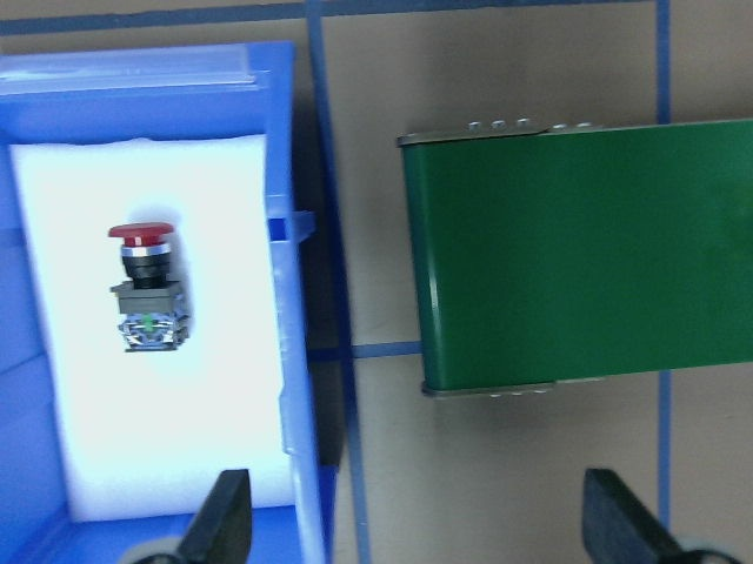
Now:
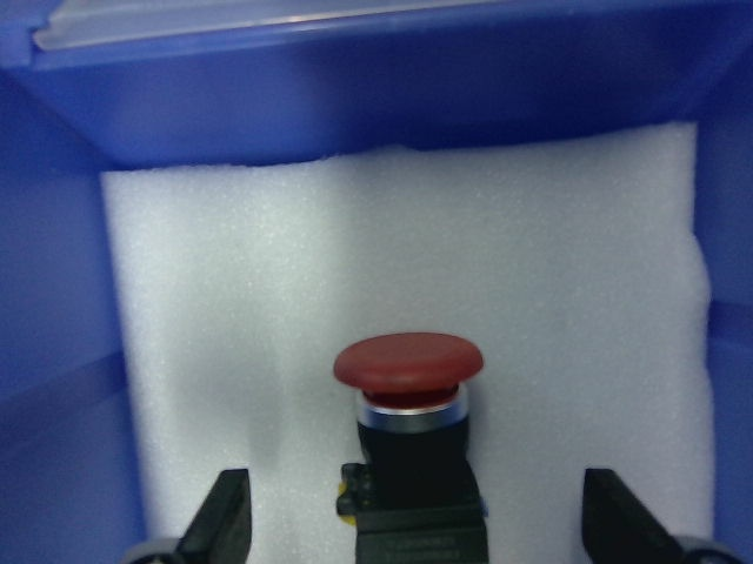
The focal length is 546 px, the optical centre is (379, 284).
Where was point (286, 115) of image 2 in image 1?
[88, 123]
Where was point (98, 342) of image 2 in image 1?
[9, 221]
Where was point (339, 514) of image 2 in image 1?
[111, 291]
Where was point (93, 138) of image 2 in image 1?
[3, 130]
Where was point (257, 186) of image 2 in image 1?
[82, 153]
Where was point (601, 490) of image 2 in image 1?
on the gripper
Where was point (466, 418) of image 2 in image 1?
[166, 254]
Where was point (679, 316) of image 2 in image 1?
hidden
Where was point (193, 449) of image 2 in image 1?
[57, 274]
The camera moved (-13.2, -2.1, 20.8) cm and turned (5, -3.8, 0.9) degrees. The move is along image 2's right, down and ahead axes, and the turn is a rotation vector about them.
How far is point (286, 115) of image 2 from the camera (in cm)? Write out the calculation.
Same point in image 1: (88, 123)
Lens distortion: small
With the camera's turn undone = (88, 123) rotated by (-5, 3.8, -0.9) degrees = (136, 182)
Shift in x = 136 - 286 = -150 px
Pixels from centre = 136 - 379 = -243 px
Depth = (focal length × move right - pixels from centre × move ahead) / shift = (546 × (-13.2) - (-243) × 20.8) / (-150) = (-7207.2 - (-5054.4)) / (-150) = -2152.8 / (-150) = 14.4 cm
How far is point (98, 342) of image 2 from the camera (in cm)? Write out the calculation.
Same point in image 1: (9, 221)
Lens distortion: small
With the camera's turn undone = (9, 221) rotated by (-5, 3.8, -0.9) degrees = (61, 276)
Shift in y = 276 - 342 = -66 px
Pixels from centre = 276 - 284 = -8 px
Depth = (focal length × move down - pixels from centre × move ahead) / shift = (546 × (-2.1) - (-8) × 20.8) / (-66) = (-1146.6 - (-166.4)) / (-66) = -980.2 / (-66) = 14.9 cm
